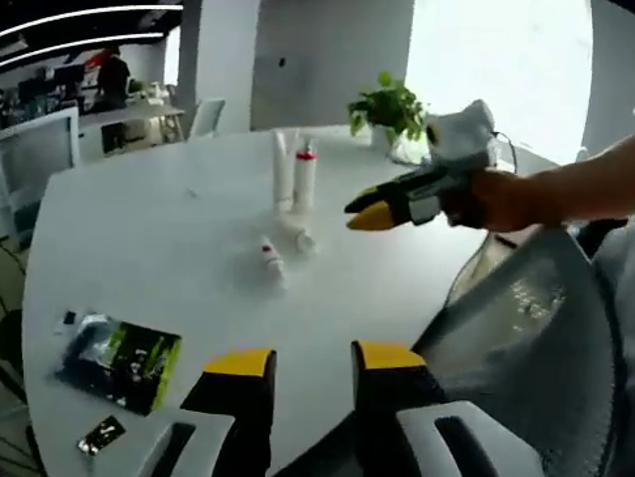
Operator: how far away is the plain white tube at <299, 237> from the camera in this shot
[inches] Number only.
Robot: 18.8
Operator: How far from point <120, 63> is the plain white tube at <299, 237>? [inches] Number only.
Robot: 167.9
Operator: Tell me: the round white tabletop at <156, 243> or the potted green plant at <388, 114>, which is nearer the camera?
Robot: round white tabletop
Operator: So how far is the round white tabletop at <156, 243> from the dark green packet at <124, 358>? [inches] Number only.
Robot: 9.8
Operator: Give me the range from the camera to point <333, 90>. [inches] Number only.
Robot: 108.5
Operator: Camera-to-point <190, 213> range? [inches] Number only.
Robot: 21.6
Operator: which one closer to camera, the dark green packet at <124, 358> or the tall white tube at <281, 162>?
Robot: dark green packet
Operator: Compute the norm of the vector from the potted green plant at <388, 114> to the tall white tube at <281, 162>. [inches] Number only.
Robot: 30.1
